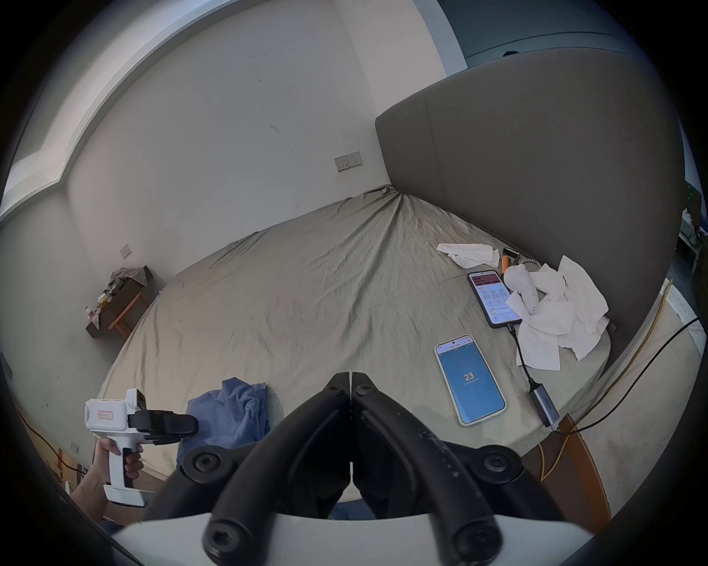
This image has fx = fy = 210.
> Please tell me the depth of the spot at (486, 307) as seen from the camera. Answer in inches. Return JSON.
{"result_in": 14.2}
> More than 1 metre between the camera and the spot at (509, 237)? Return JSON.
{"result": false}
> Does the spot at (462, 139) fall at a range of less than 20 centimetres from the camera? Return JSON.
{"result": false}
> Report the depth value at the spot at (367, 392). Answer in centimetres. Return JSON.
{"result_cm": 8.2}
